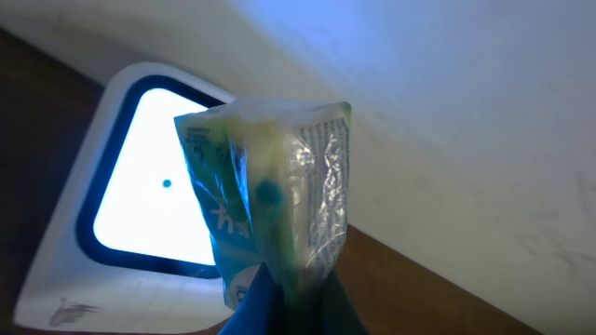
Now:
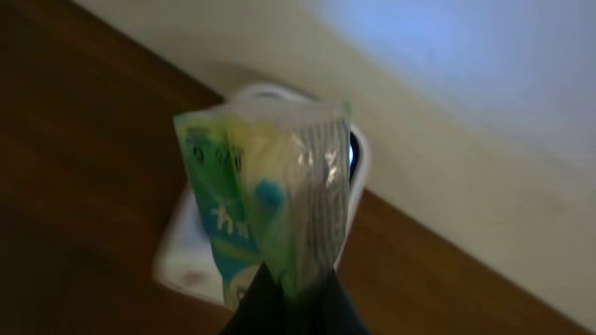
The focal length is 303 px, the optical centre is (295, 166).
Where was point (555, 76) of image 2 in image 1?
[426, 73]
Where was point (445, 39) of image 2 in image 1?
[343, 32]
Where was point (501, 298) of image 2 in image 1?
[382, 261]
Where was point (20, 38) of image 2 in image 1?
out of view
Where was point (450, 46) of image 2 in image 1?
[347, 38]
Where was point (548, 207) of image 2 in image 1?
[417, 181]
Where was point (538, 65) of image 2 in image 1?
[415, 62]
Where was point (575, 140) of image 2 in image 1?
[437, 126]
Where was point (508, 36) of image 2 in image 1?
[395, 35]
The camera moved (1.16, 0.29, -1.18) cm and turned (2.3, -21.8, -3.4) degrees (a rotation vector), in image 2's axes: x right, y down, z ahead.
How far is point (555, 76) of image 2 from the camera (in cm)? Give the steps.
In image 1: (426, 73)
Lens distortion: small
Without the rotation = (426, 73) rotated by (-2.3, 21.8, 3.4) degrees = (604, 75)
Parallax in x = 604 − 555 = 49 px
Pixels from centre = 604 − 295 = 309 px
Depth = (focal length × move right − pixels from centre × move ahead) / parallax = (303 × 1.16 − 309 × (-1.18)) / 49 = (351.48 − (-364.62)) / 49 = 716.1 / 49 = 14.6 cm
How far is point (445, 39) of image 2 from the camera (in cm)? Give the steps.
In image 1: (343, 32)
Lens distortion: small
Without the rotation = (343, 32) rotated by (-2.3, 21.8, 3.4) degrees = (483, 34)
Parallax in x = 483 − 445 = 38 px
Pixels from centre = 483 − 295 = 188 px
Depth = (focal length × move right − pixels from centre × move ahead) / parallax = (303 × 1.16 − 188 × (-1.18)) / 38 = (351.48 − (-221.84)) / 38 = 573.32 / 38 = 15.1 cm
